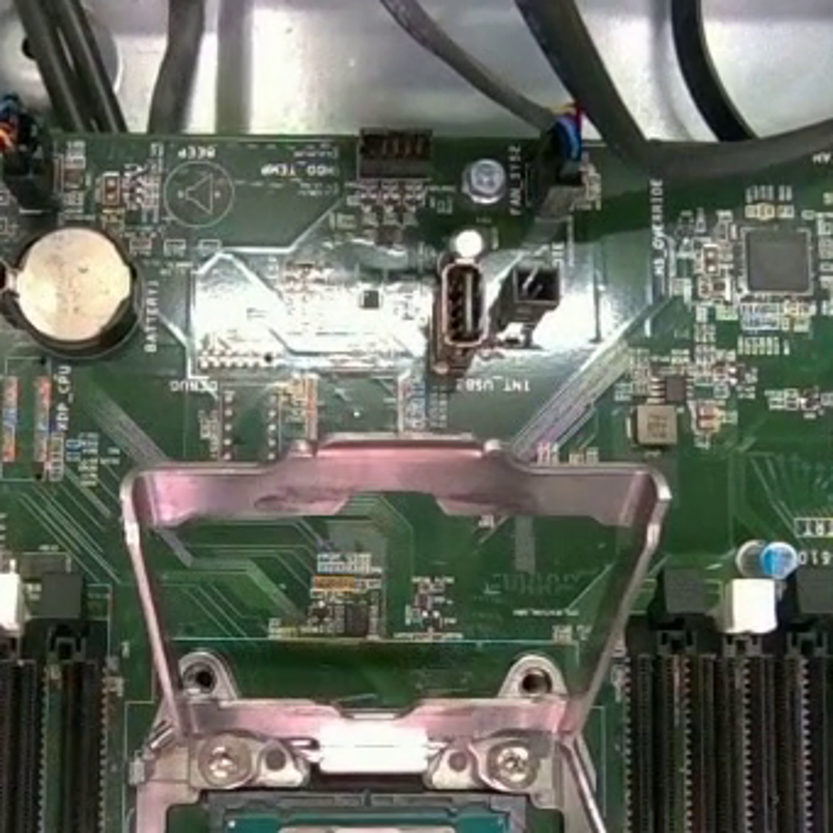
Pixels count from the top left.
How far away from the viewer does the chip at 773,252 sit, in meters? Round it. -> 0.17
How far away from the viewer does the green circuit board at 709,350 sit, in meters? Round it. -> 0.17
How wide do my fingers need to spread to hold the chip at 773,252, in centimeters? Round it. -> 1
